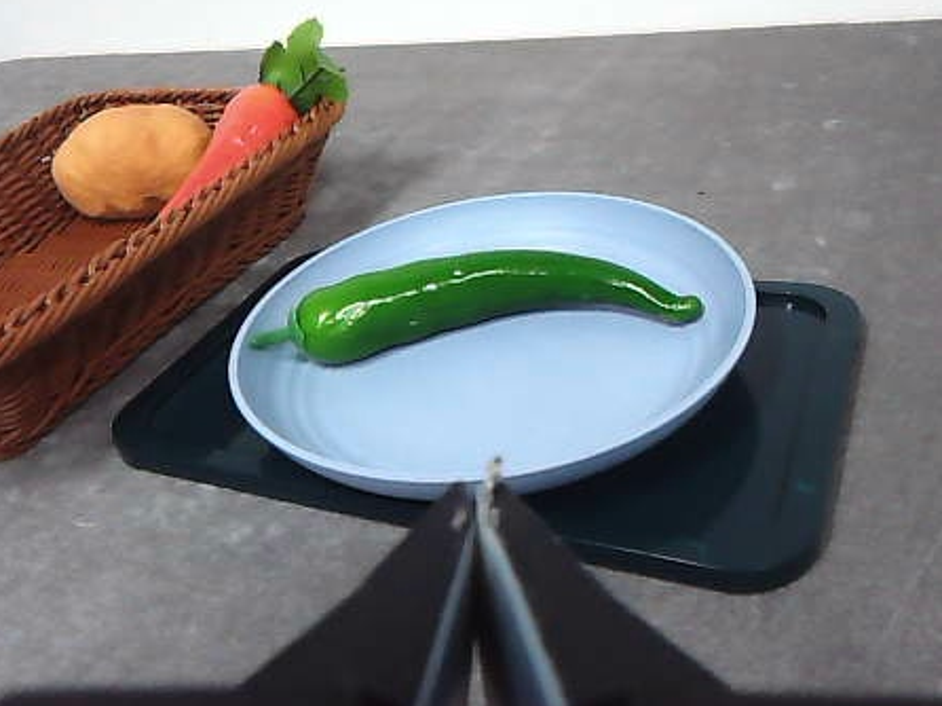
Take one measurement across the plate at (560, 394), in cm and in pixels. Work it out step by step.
True span ≈ 19.1 cm
Opposite edges: (228, 366), (752, 323)
Span in the image = √((752 − 228)² + (366 − 323)²) = 526 px
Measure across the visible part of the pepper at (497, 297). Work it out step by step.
True span ≈ 14.7 cm
Opposite edges: (288, 322), (651, 279)
Span in the image = √((651 − 288)² + (322 − 279)²) = 366 px
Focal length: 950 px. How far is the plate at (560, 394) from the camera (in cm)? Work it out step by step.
Distance from the camera = focal length × true span ÷ span in the image = 950 × 19.1 ÷ 526 = 34.5 cm
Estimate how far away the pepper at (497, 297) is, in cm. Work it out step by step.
Distance from the camera = focal length × true span ÷ span in the image = 950 × 14.7 ÷ 366 = 38.2 cm
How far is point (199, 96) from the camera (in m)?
0.54
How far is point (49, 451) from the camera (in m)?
0.38
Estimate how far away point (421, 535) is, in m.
0.11
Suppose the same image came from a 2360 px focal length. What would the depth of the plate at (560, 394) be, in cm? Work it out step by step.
Distance from the camera = focal length × true span ÷ span in the image = 2360 × 19.1 ÷ 526 = 85.7 cm
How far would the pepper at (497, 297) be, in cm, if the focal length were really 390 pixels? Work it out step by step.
Distance from the camera = focal length × true span ÷ span in the image = 390 × 14.7 ÷ 366 = 15.7 cm
